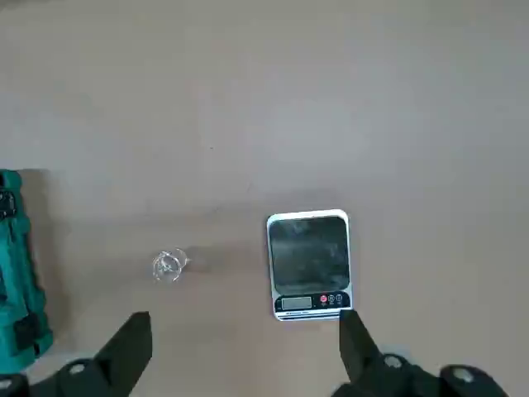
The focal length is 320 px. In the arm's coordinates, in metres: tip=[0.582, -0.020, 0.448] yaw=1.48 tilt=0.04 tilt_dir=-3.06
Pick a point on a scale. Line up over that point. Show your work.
Scale: pixel (309, 251)
Where the gripper would land: (263, 210)
Gap right in the image ≈ 0.083 m
Gap up in the image ≈ -0.074 m
Image right, in the arm's axes = (cos(yaw), sin(yaw)) = (cos(1.48), sin(1.48)) = (0.091, 0.996)
Image up, in the arm's axes = (-sin(yaw), cos(yaw)) = (-0.996, 0.091)
Move = gap right × image right + gap up × image up = 0.083 × (0.091, 0.996) + (-0.074) × (-0.996, 0.091) = (0.081, 0.076) m
Target = tip + move = (0.582, -0.020) + (0.081, 0.076) = (0.663, 0.056) m
Distance to move = √(0.081² + 0.076²) = 0.111 m
Lined up already (within 0.02 m)? 0.111 ≥ 0.02, so no
